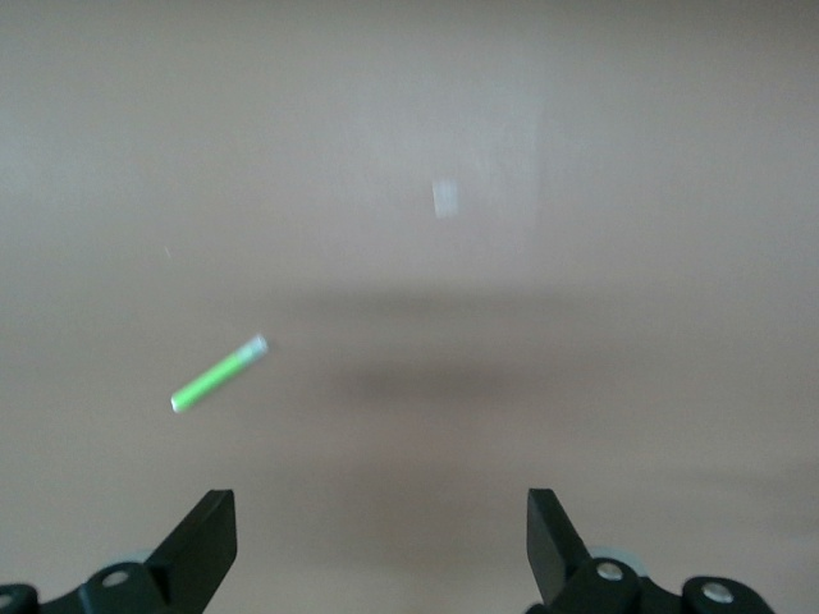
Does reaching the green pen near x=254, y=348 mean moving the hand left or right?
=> left
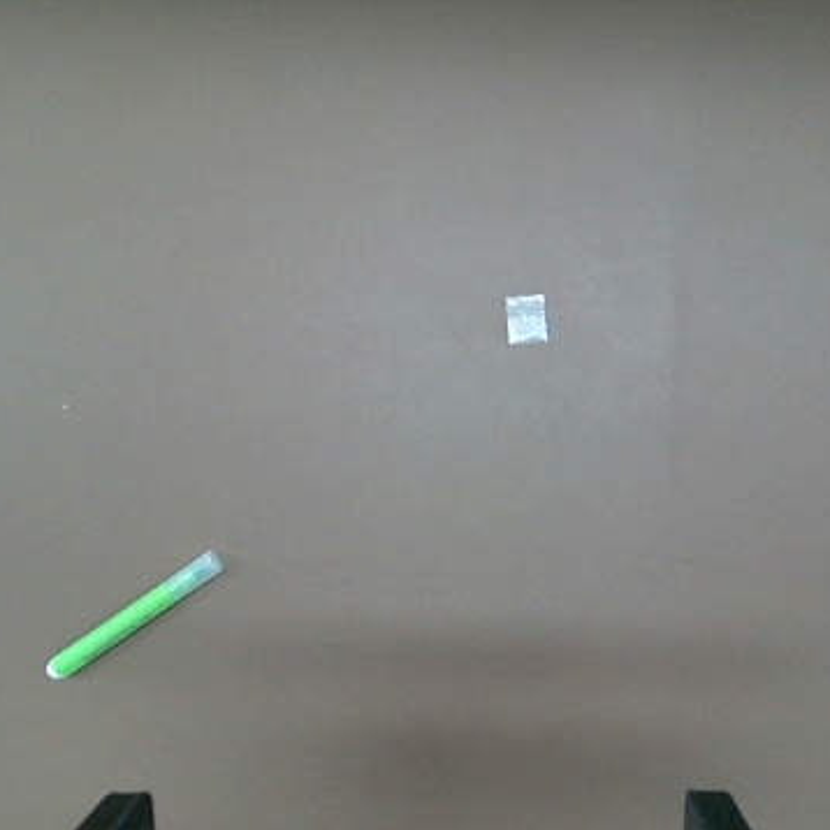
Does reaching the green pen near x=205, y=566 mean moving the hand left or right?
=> left
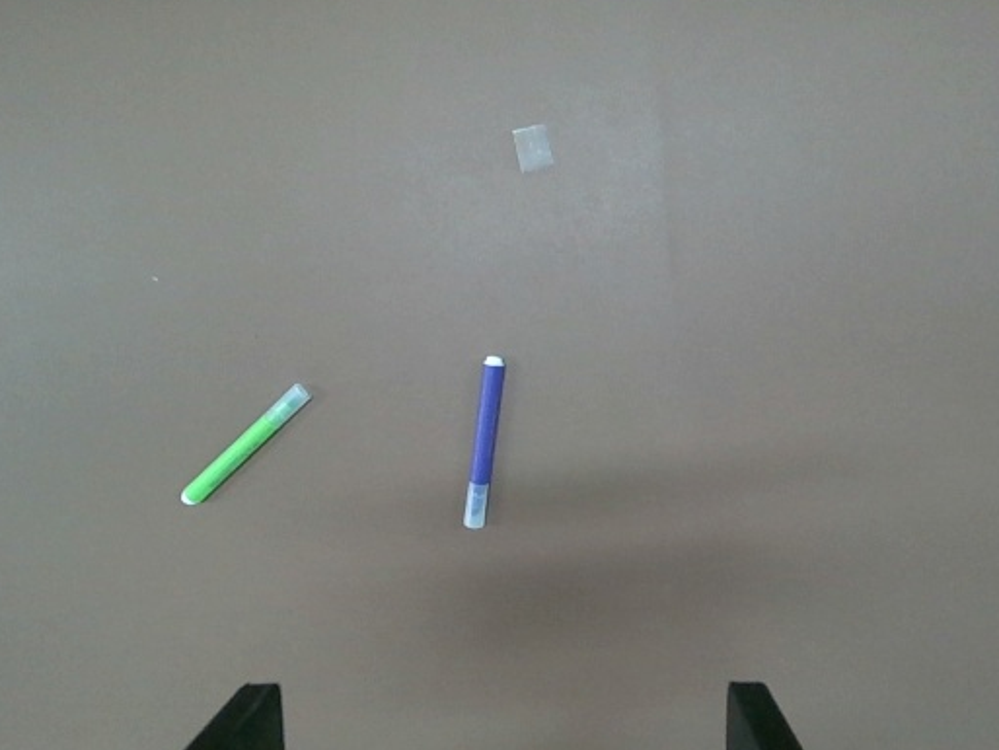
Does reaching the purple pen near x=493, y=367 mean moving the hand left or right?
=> left
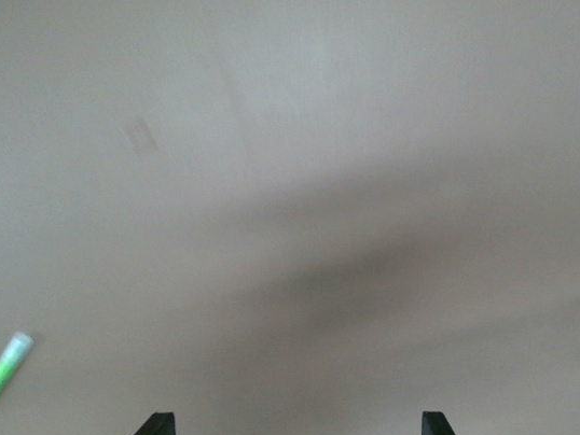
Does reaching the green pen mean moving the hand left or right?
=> left
